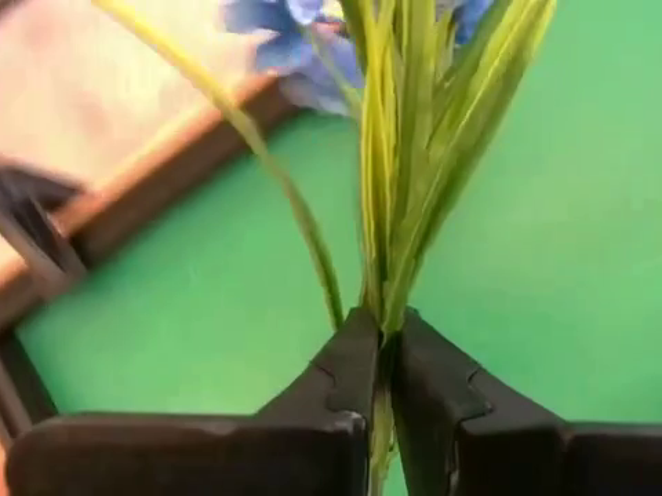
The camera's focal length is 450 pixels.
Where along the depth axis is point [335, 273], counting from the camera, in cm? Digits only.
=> 23
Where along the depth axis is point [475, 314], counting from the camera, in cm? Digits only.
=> 21
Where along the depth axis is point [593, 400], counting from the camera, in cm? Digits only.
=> 20
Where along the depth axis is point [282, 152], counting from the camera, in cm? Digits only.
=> 24
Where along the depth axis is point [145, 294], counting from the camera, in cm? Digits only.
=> 24
